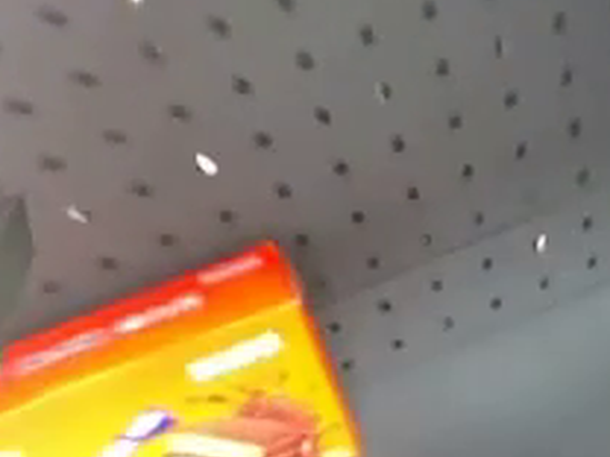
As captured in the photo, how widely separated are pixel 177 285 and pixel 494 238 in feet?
0.47

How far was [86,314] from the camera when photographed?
38.2cm

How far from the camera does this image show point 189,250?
0.39 metres

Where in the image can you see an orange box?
(156, 414)

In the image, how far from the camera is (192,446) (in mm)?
383

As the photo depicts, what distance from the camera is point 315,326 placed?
38.5 centimetres

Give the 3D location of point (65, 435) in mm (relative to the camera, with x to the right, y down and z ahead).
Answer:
(-90, 79, 363)

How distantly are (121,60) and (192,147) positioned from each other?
0.04m

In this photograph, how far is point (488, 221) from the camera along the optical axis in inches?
16.49

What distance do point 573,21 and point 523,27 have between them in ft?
0.07

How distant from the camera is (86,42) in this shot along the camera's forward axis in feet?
1.08

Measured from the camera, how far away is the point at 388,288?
16.66 inches

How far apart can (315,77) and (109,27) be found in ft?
0.25

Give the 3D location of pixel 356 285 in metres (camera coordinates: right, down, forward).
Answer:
(0.023, 0.025, 0.418)

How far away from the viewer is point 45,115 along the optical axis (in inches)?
13.39

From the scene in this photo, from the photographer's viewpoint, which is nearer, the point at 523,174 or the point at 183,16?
the point at 183,16

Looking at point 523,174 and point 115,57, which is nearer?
point 115,57
